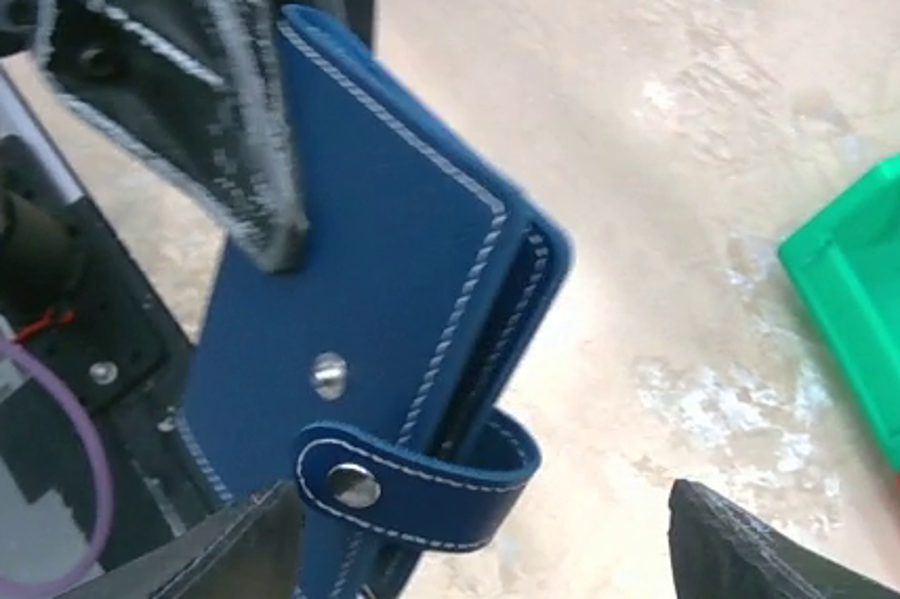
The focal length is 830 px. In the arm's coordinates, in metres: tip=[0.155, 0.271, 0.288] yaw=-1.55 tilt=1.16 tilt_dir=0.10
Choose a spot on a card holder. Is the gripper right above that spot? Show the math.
Card holder: pixel (352, 373)
Going straight down, the gripper lands at: (483, 500)
Offset right in the picture ~ -0.024 m
Offset up in the picture ~ 0.022 m
Picture right, in the arm's axes = (cos(yaw), sin(yaw)) = (cos(-1.55), sin(-1.55)) = (0.021, -1.000)
Picture up, in the arm's axes = (-sin(yaw), cos(yaw)) = (1.000, 0.021)
Move = offset right * picture right + offset up * picture up = -0.024 * (0.021, -1.000) + 0.022 * (1.000, 0.021) = (0.021, 0.024) m
Target = tip + move = (0.155, 0.271) + (0.021, 0.024) = (0.176, 0.295) m
Length of the move = sqrt(0.021**2 + 0.024**2) = 0.032 m
Lined up (within 0.02 m)? 0.032 >= 0.02, so no
